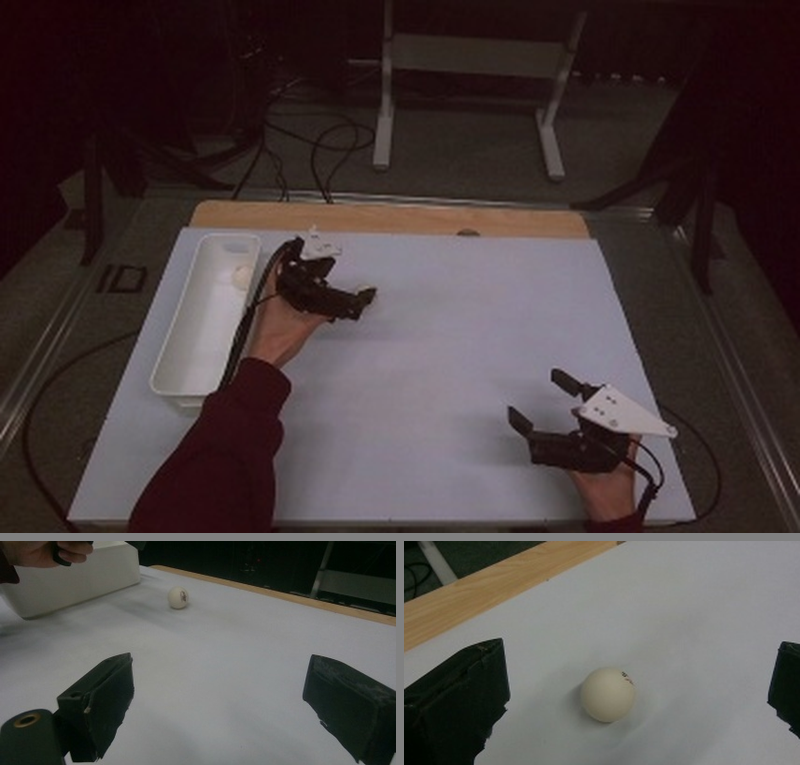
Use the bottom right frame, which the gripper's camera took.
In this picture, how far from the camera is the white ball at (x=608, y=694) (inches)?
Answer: about 7.1 inches
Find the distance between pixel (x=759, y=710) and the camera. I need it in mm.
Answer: about 208 millimeters
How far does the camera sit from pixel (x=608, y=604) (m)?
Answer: about 0.276 meters
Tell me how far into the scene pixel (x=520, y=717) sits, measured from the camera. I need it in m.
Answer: about 0.209 meters
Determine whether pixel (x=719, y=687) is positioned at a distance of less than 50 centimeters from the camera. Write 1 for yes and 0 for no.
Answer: 1
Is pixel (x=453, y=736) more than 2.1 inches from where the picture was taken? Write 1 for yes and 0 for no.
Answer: 1
